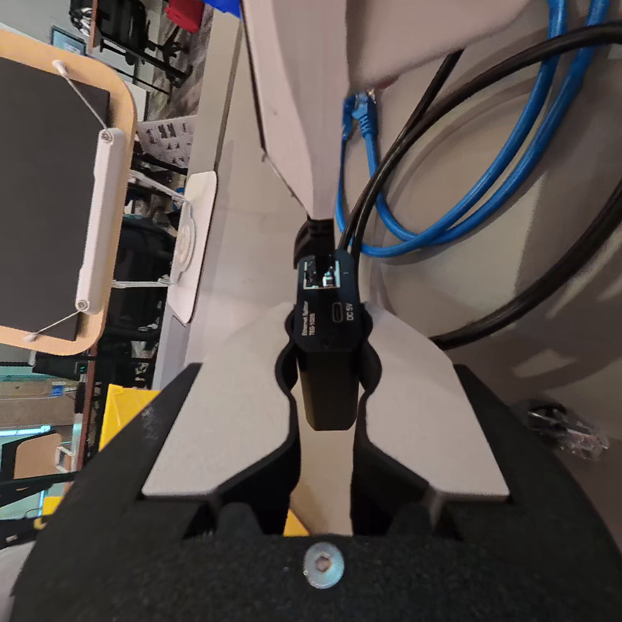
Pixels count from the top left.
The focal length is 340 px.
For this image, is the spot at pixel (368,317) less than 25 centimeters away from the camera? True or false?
True.
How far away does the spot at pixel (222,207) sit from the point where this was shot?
46.4 centimeters.
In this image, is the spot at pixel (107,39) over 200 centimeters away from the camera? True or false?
True.
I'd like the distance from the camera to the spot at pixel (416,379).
8.6 centimeters.
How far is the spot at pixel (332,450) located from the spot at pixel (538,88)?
21.8 centimeters.
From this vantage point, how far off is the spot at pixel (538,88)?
13.8 centimeters.
